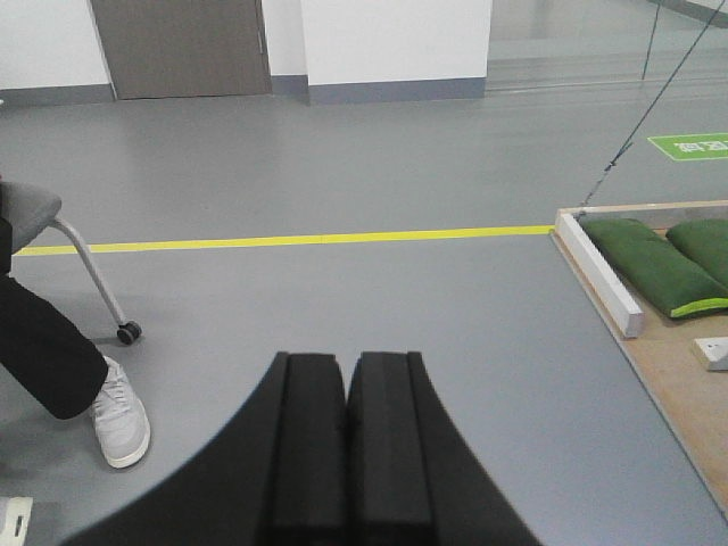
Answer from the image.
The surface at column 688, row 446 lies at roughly 44.1 in from the camera.
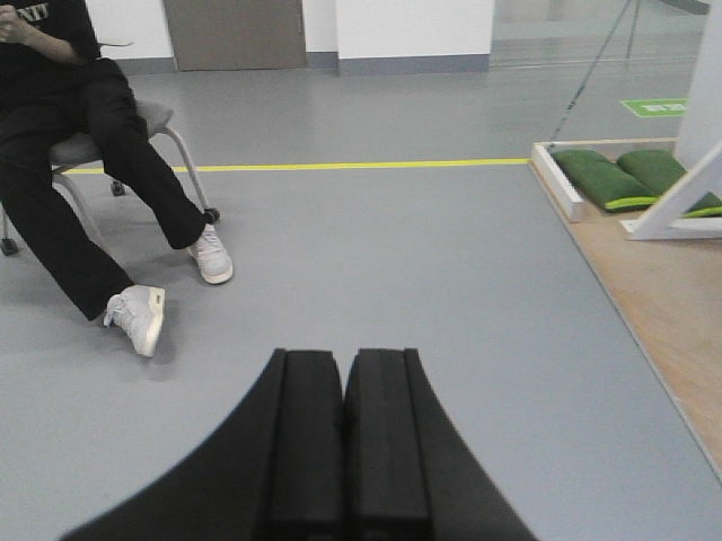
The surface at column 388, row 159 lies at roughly 96.7 in from the camera.
